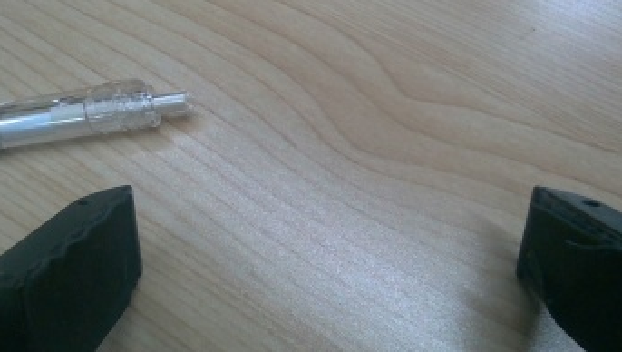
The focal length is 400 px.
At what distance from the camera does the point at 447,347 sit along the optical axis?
0.298 ft

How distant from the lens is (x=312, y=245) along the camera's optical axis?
10.1 cm

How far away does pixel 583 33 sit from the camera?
137 mm

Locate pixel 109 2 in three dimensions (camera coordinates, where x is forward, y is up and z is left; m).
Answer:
(0.138, 0.062, 0.072)

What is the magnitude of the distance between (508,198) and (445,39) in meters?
0.06

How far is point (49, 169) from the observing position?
10.7 cm

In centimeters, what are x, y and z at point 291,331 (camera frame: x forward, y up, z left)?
(9.1, -3.6, 0.5)

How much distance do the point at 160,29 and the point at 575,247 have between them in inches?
5.19

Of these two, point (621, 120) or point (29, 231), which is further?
point (621, 120)

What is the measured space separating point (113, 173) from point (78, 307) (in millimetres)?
53

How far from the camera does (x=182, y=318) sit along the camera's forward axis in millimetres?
91

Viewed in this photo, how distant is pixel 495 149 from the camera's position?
115mm

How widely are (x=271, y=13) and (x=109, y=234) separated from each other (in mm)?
97

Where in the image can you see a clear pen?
(46, 118)

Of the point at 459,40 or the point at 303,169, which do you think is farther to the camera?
the point at 459,40

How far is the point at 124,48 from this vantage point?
128mm

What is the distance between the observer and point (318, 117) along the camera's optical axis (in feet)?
0.39
